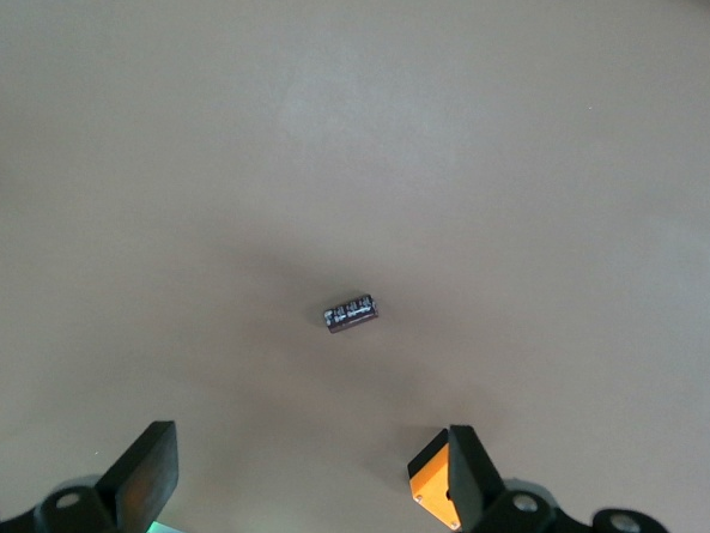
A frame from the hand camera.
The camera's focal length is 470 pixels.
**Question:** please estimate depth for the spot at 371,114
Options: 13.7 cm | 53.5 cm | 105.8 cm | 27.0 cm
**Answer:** 53.5 cm

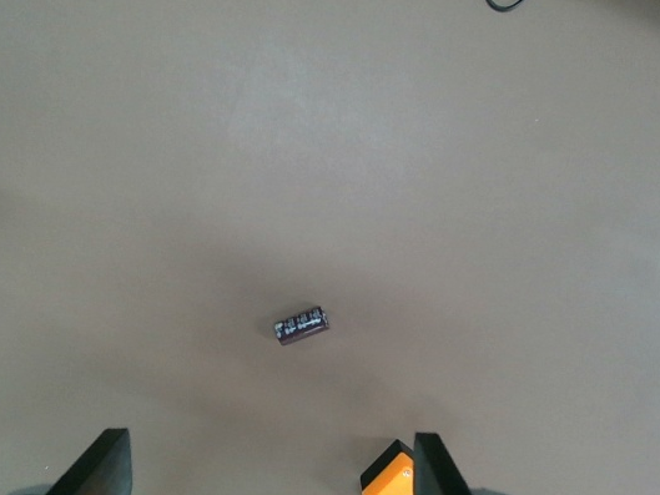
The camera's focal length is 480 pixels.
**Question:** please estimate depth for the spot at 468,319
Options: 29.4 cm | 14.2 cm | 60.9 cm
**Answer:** 60.9 cm

